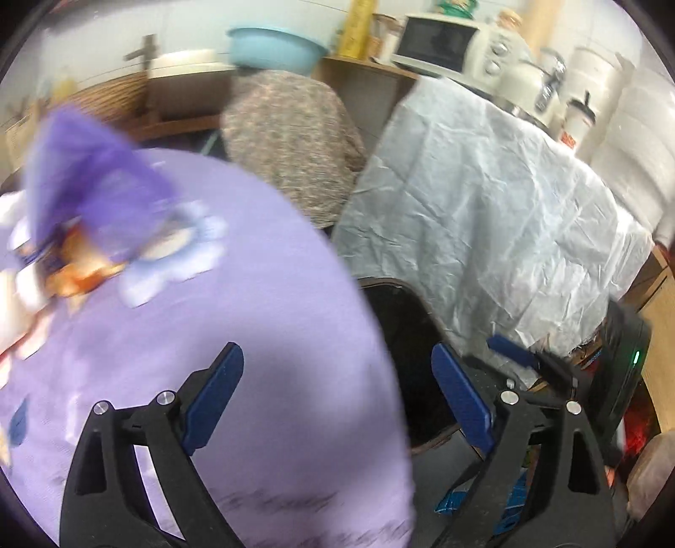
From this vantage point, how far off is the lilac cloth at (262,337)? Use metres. About 0.18 metres from the camera.
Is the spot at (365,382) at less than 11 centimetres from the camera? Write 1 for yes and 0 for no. 0
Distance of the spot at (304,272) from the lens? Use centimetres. The camera is 23 centimetres from the spot at (304,272).
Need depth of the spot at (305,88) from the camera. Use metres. Somewhere near 0.61 metres.
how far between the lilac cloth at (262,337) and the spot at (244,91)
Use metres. roughly 0.73 metres
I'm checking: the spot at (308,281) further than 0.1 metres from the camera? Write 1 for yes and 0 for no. 1
